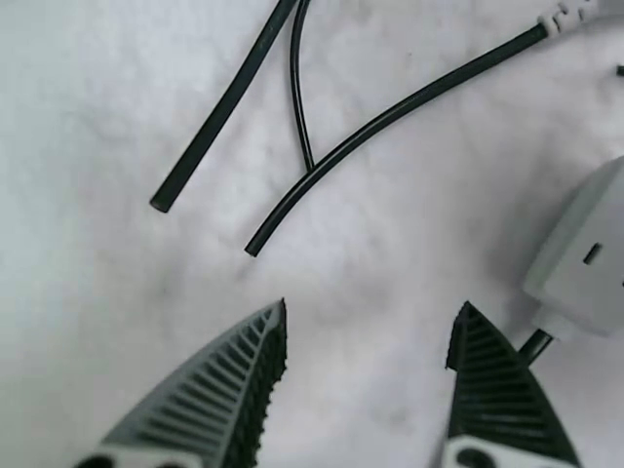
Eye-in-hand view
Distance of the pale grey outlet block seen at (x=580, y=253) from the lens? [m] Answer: 0.129
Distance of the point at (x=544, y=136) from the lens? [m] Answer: 0.149
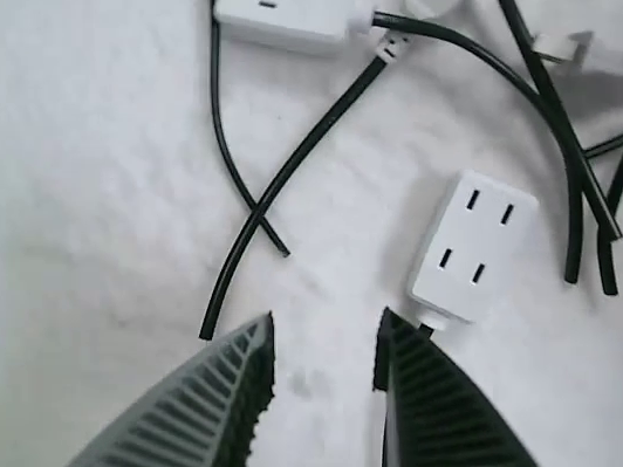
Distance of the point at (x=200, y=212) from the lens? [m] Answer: 0.218
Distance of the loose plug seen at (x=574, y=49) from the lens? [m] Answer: 0.182
